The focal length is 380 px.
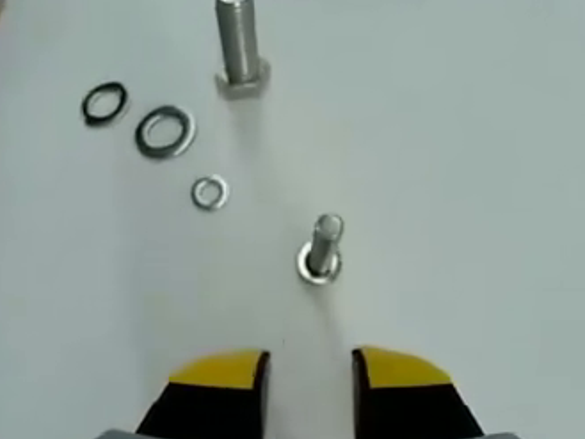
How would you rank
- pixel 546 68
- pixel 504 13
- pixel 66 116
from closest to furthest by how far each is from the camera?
pixel 66 116, pixel 546 68, pixel 504 13

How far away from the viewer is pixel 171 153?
19.9 centimetres

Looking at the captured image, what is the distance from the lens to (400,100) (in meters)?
0.21

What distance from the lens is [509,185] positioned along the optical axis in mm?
195

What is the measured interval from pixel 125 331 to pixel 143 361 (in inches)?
0.68

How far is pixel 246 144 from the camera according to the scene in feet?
0.66

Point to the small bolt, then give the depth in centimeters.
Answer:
(322, 246), 13.1 centimeters

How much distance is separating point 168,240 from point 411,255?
0.396 ft

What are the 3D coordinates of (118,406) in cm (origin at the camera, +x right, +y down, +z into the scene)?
(-8.2, 9.1, 15.1)

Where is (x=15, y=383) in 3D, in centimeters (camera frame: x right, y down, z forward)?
(-14.9, 9.3, 15.0)

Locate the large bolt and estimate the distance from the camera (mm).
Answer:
[235, 34], 173 mm

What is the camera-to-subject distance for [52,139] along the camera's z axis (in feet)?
0.67

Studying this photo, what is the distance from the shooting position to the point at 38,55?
0.766ft

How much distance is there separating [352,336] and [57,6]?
359 mm

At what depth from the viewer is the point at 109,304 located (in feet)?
0.56

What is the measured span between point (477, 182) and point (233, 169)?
0.445ft

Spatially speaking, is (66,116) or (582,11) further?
(582,11)

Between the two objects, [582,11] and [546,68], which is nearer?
[546,68]

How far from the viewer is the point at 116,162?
0.649ft
